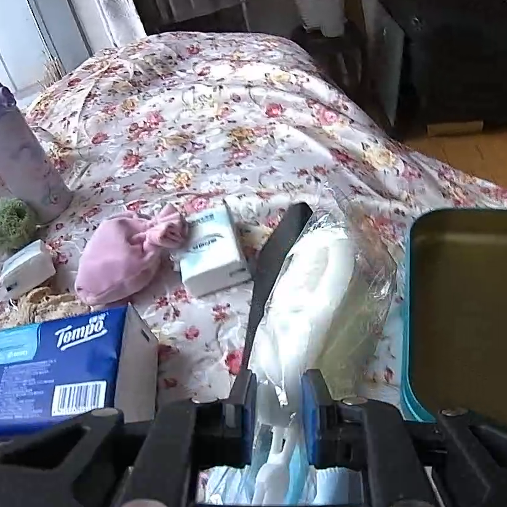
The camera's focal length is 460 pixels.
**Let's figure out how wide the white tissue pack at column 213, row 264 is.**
~1.9 inches

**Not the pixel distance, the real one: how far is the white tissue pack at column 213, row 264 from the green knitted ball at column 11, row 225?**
~10.8 inches

